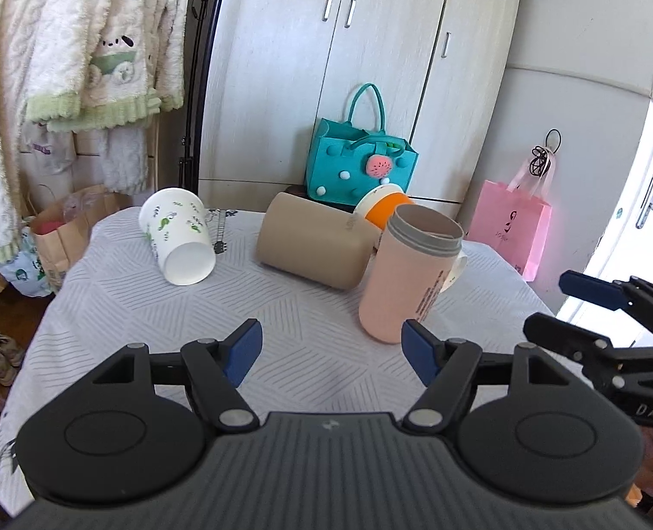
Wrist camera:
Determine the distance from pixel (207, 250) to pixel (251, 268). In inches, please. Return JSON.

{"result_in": 2.4}

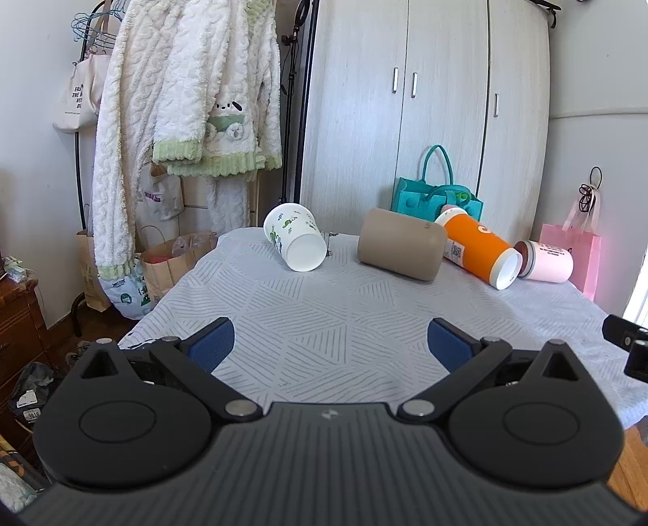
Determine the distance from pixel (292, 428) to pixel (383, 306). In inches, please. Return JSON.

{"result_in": 10.7}

